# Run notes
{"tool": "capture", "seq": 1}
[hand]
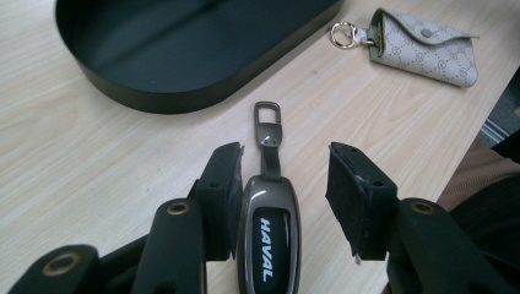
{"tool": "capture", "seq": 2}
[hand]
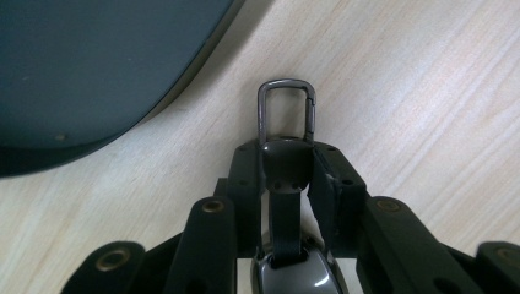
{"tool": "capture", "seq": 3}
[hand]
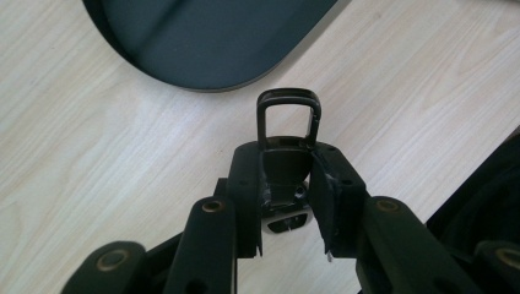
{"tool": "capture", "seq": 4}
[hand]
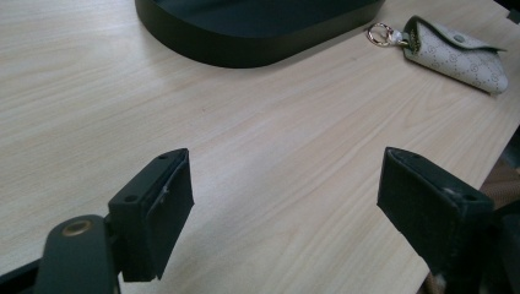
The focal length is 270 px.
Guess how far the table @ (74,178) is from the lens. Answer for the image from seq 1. Depth: 6.8 inches.
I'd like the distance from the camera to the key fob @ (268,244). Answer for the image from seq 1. Somewhere near 6.6 inches.
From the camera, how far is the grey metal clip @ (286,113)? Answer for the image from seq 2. Somewhere near 3.9 inches.
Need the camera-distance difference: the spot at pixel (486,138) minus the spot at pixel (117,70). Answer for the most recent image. Estimated 2.4 inches.
